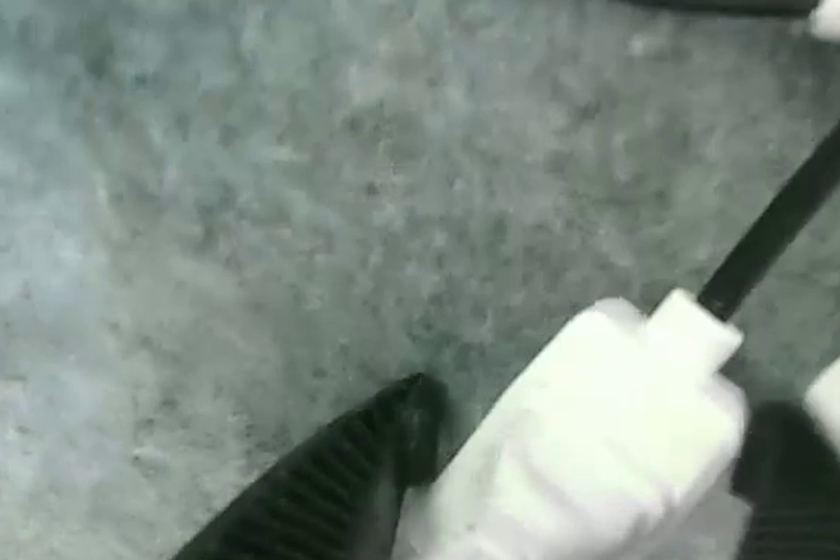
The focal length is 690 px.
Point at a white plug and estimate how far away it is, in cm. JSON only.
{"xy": [606, 440], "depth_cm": 9.5}
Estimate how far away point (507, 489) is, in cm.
9.6
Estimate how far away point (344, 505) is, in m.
0.09
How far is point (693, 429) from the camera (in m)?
0.09
